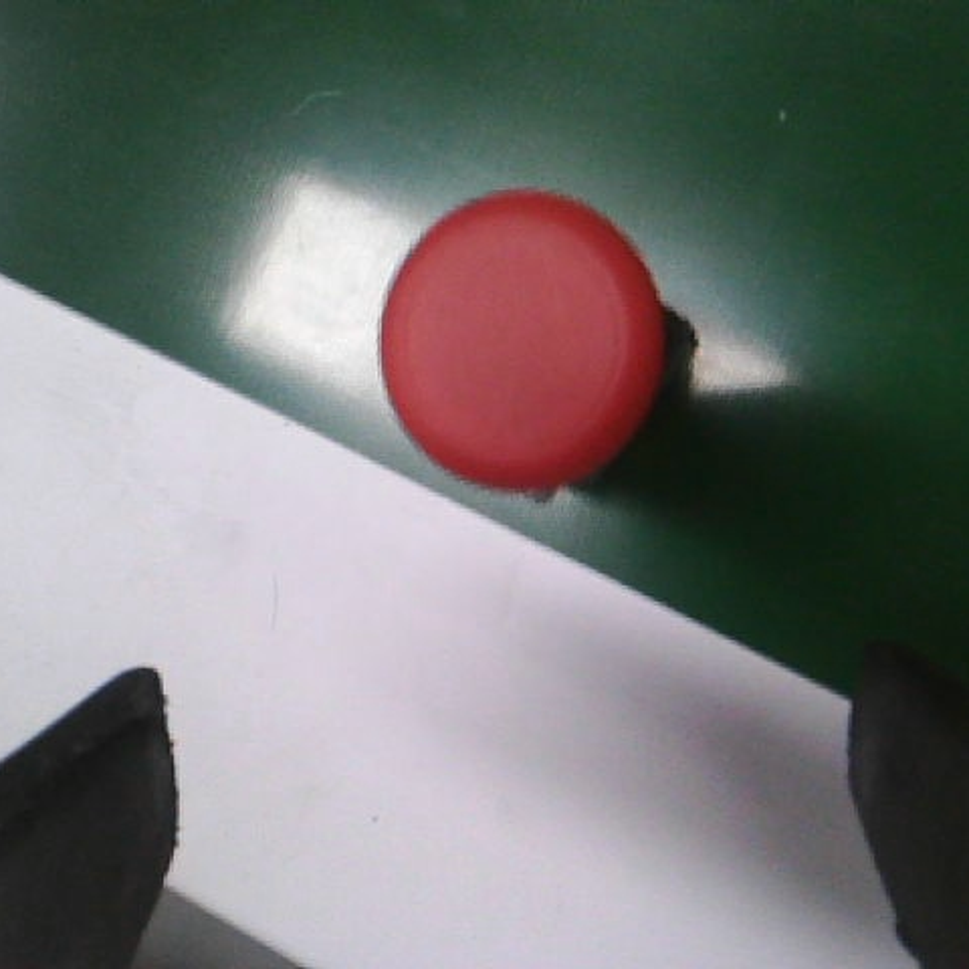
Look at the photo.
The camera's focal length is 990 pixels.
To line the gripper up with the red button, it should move 1 millimetre to the left and 47 millimetres up.
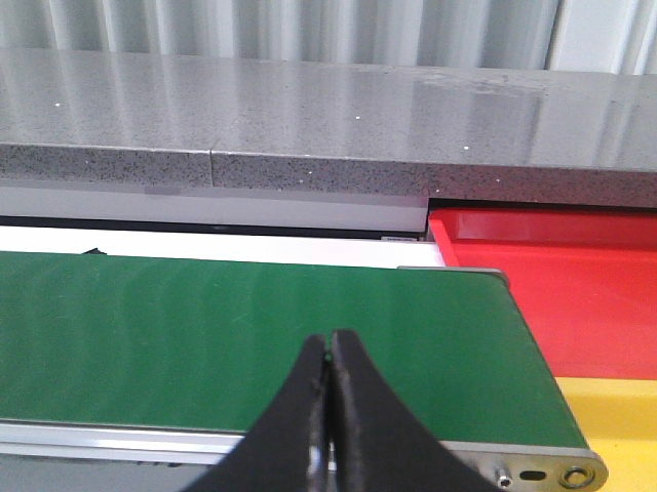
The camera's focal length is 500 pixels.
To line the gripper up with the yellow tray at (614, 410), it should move 174 millimetres to the right and 142 millimetres down.
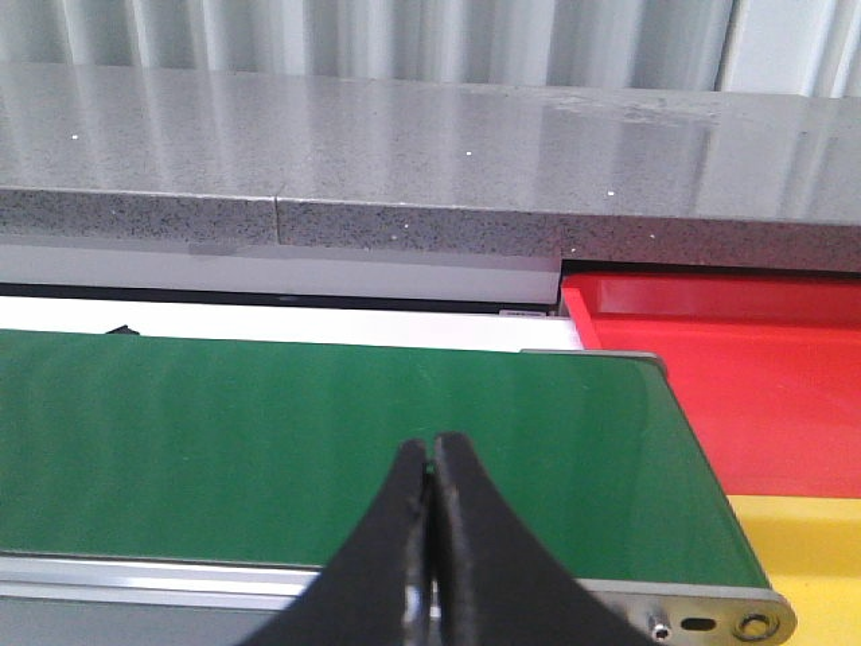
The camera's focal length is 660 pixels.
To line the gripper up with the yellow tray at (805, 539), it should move 174 millimetres to the right and 142 millimetres down.
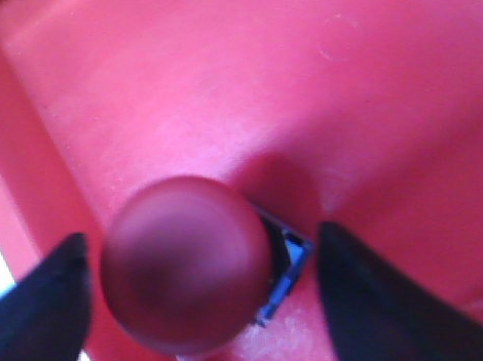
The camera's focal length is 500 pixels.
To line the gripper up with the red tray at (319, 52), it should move 39 millimetres to the right and 33 millimetres up.
